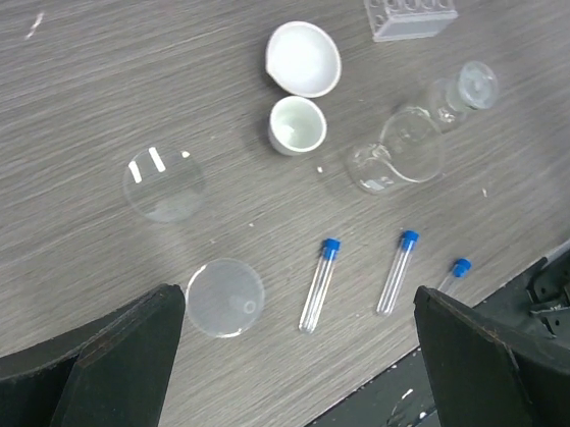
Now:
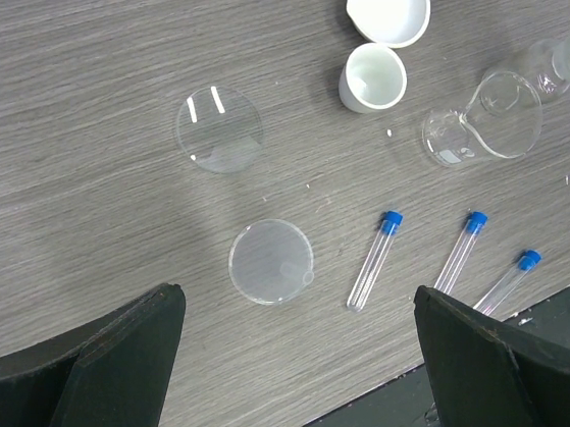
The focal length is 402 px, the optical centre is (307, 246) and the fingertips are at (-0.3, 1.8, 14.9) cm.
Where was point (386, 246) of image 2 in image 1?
[329, 270]
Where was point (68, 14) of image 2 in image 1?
[16, 97]
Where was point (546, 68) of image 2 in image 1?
[443, 103]
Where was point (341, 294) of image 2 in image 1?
[293, 319]
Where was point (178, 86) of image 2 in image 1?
[123, 149]
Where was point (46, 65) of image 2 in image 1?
out of view
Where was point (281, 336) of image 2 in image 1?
[243, 365]
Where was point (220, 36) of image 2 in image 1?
[157, 102]
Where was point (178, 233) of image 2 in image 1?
[135, 282]
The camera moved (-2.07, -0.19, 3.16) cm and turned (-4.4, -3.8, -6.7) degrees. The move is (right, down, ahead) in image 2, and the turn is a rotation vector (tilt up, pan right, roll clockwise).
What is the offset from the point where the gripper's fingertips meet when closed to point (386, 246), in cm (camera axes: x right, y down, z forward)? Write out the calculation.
Same point in image 1: (329, 270)
Lens distortion: small
With the camera's turn undone = (329, 270) rotated by (4.4, 3.8, 6.7) degrees = (355, 243)
Shift in x = 355 - 386 = -31 px
Pixels from centre = 355 - 307 = 48 px
Depth = (focal length * move right - pixels from centre * move ahead) / shift = (402 * (-2.07) - 48 * 3.16) / (-31) = (-832.14 - 151.68) / (-31) = -983.82 / (-31) = 31.7 cm
Right of the camera = (x - centre x) * depth / focal length = (386 - 307) * 31.7 / 402 = 6.2 cm
Down from the camera = (y - centre y) * depth / focal length = (246 - 246) * 31.7 / 402 = 0.0 cm
From the fingertips = (right, down, depth) - fingertips = (6.2, 0.0, 31.7) - (-0.3, 1.8, 14.9) = (6.5, -1.8, 16.8) cm
Between the fingers? no
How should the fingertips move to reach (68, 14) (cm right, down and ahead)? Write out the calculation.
Same point in image 1: (16, 97)
Lens distortion: small
With the camera's turn undone = (16, 97) rotated by (4.4, 3.8, 6.7) degrees = (66, 37)
Shift in y = 37 - 14 = 23 px
Pixels from centre = 37 - 246 = -209 px
Depth = (focal length * move down - pixels from centre * move ahead) / shift = (402 * (-0.19) - (-209) * 3.16) / 23 = (-76.38 - (-660.44)) / 23 = 584.06 / 23 = 25.4 cm
Right of the camera ≈ -15.3 cm
Down from the camera ≈ -14.9 cm
From the fingertips = (right, down, depth) - fingertips = (-15.3, -14.9, 25.4) - (-0.3, 1.8, 14.9) = (-15.0, -16.7, 10.5) cm
Between the fingers? no
